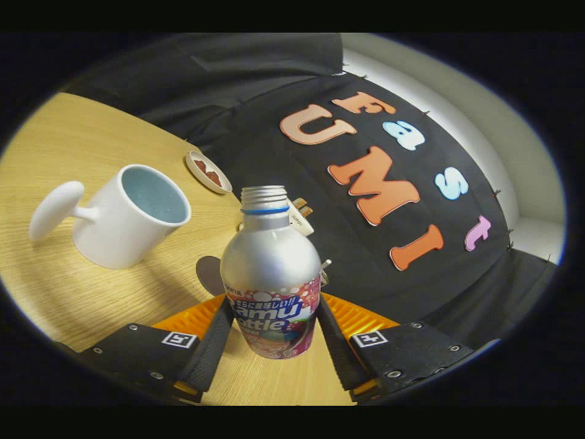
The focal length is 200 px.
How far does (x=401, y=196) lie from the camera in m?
0.765

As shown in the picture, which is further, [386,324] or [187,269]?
[187,269]

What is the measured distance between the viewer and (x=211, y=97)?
2.232 ft

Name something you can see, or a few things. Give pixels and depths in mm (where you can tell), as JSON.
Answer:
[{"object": "uncapped bottle", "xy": [271, 274], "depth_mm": 101}, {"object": "white cup", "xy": [131, 216], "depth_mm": 111}, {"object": "table", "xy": [57, 140]}]

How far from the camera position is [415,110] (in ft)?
2.376

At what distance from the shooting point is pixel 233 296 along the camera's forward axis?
0.358 feet

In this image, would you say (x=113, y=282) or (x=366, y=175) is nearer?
(x=113, y=282)

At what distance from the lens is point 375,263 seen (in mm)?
790

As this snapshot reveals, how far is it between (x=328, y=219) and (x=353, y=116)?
55.5 centimetres

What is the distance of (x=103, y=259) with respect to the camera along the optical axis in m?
0.121

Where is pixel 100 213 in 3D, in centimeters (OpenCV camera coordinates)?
(-14.9, -0.8, 10.2)

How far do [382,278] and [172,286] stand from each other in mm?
829

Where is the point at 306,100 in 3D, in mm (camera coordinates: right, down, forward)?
(82, -632, 773)

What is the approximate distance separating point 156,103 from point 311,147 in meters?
0.702

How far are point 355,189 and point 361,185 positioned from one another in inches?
1.27

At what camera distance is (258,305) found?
0.342 ft

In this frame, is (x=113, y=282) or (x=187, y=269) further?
(x=187, y=269)

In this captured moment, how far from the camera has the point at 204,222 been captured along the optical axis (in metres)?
0.392
